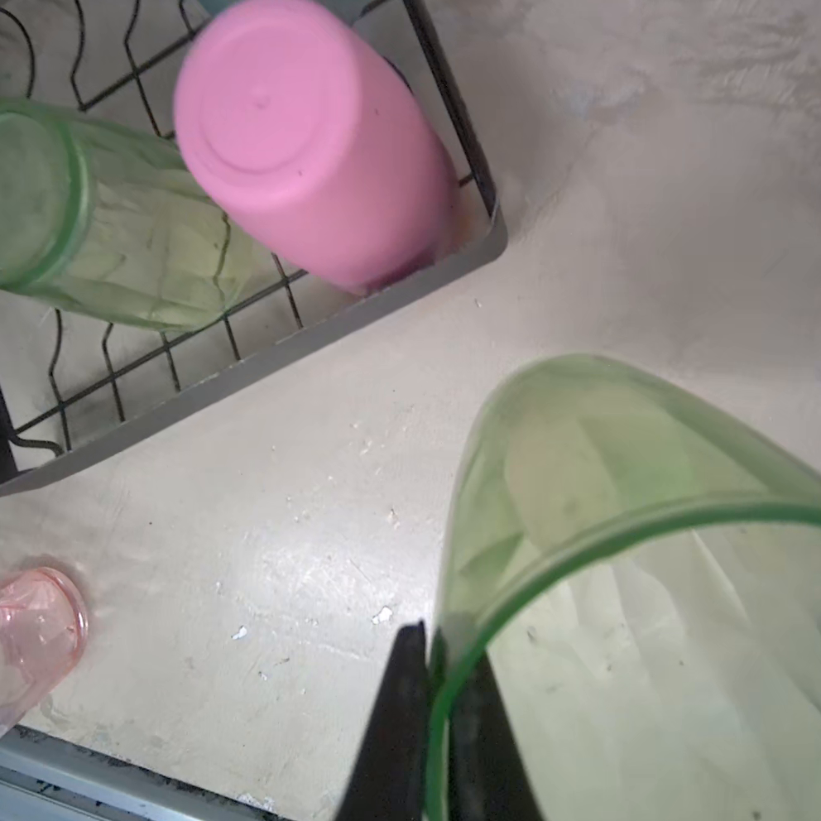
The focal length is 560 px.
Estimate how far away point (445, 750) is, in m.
0.074
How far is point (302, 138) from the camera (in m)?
0.162
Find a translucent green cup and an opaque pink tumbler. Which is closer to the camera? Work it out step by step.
Translucent green cup: pixel (76, 218), depth ~ 19.7 cm
Opaque pink tumbler: pixel (308, 141), depth ~ 16.1 cm
Comparison: 16.1 < 19.7
Answer: opaque pink tumbler
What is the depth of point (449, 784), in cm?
7.1
